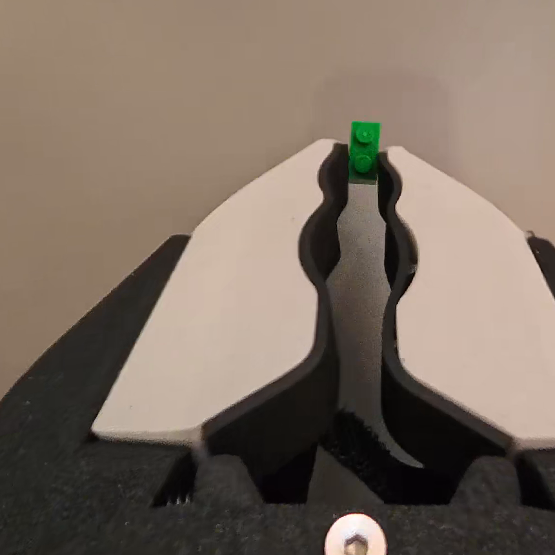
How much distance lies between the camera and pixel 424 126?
0.168 m

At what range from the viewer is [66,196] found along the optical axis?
0.581ft

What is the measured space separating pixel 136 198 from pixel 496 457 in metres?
0.141

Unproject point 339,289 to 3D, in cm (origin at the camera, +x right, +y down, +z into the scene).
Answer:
(2.0, 0.3, 16.5)

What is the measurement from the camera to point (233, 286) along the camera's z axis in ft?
0.286

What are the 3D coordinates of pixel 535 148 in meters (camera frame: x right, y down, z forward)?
(0.089, -0.044, 0.163)

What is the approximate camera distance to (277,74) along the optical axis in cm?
17.6

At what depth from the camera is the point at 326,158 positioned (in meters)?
0.114

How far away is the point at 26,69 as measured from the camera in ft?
0.605

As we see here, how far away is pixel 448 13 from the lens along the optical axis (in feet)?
0.564

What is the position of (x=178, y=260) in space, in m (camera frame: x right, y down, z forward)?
(-0.016, -0.004, 0.093)

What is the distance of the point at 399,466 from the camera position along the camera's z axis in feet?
0.514

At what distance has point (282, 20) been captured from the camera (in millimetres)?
178

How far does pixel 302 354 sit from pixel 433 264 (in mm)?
28
